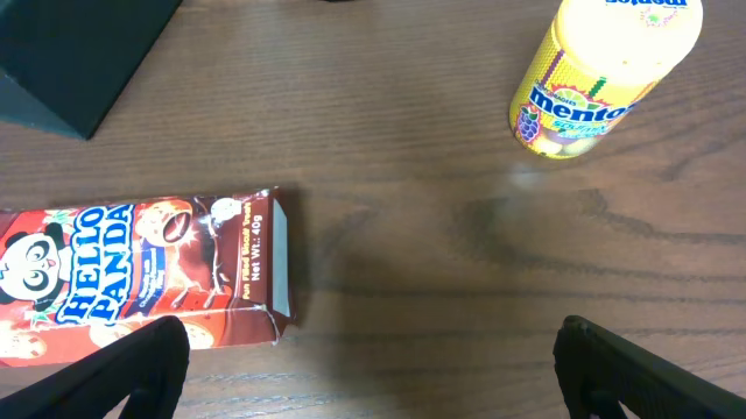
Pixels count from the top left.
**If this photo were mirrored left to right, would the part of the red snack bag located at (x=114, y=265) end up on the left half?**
No.

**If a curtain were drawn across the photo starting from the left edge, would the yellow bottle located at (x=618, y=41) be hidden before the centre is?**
No.

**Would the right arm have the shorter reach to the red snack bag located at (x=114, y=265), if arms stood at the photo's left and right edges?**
No.

